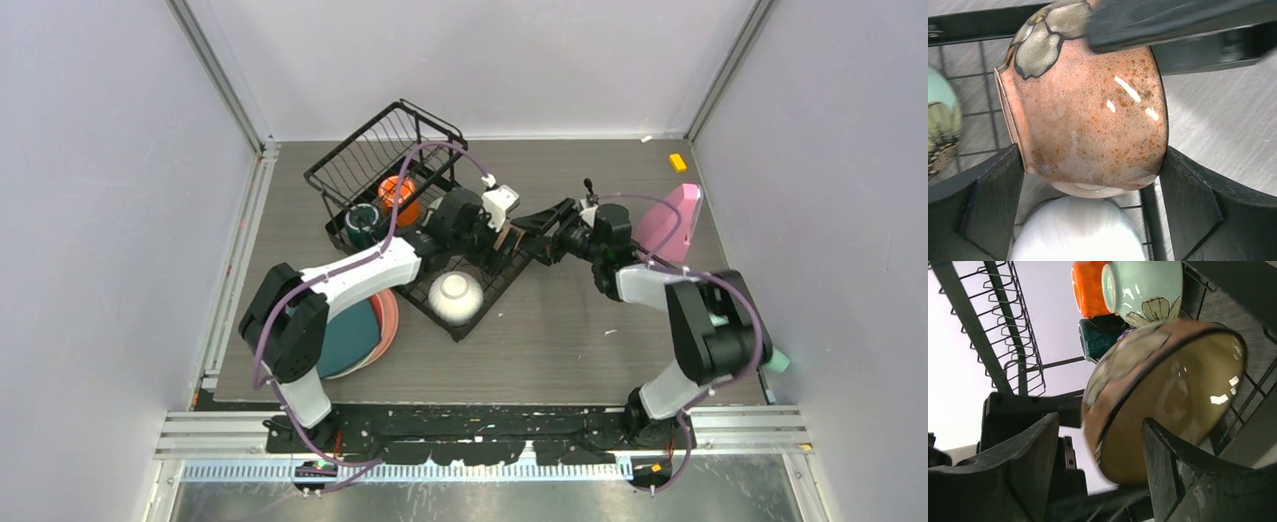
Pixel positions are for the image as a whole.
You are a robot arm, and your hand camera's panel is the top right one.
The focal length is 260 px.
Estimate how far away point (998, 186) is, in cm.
10.5
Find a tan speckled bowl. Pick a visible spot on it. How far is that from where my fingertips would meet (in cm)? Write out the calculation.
Where the fingertips would meet: pixel (1089, 150), depth ≈ 14.9 cm
Tan speckled bowl: pixel (1087, 105), depth ≈ 10.9 cm
Forward = object depth − fingertip depth = 10.9 − 14.9 = -4.0 cm
Right of the fingertips ≈ 0.0 cm
Down from the fingertips ≈ -2.3 cm
Straight-line distance = √(forward² + right² + down²) = √((-4.0)² + 0.0² + (-2.3)²) = 4.6 cm
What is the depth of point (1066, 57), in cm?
11.1
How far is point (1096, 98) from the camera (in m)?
0.109
